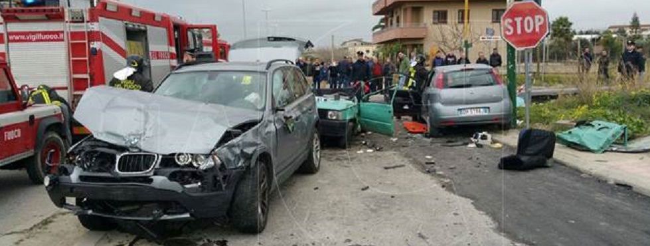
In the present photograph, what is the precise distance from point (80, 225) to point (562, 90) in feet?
42.6

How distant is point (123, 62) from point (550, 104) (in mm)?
9922

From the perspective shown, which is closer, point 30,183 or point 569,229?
point 569,229

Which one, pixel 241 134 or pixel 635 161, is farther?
pixel 635 161

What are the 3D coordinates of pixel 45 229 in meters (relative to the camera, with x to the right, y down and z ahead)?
(-2.73, 1.03, 5.83)

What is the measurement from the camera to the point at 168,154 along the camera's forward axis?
4914mm

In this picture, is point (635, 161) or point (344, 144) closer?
point (635, 161)

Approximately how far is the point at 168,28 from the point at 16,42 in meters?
3.68

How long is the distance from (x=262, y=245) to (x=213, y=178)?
2.53 ft

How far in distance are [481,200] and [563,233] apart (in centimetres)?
136

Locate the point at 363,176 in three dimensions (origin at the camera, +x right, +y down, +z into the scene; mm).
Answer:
(534, 741, 8289)

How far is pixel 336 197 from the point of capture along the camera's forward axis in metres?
7.02

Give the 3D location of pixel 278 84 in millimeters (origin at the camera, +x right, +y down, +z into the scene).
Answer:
(-547, -457, 7043)

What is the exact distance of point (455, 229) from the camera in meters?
5.60

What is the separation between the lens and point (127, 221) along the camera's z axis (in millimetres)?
5129

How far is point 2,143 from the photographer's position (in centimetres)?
707

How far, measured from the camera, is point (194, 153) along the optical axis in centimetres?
492

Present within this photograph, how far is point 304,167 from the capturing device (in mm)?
8227

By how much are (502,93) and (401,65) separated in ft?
31.4

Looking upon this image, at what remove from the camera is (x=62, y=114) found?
8.62 metres

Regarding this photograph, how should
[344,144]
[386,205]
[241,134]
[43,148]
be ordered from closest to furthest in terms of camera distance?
[241,134], [386,205], [43,148], [344,144]

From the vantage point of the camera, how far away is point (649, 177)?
7.41 m

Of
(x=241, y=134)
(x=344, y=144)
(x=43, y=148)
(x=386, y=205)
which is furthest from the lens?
(x=344, y=144)
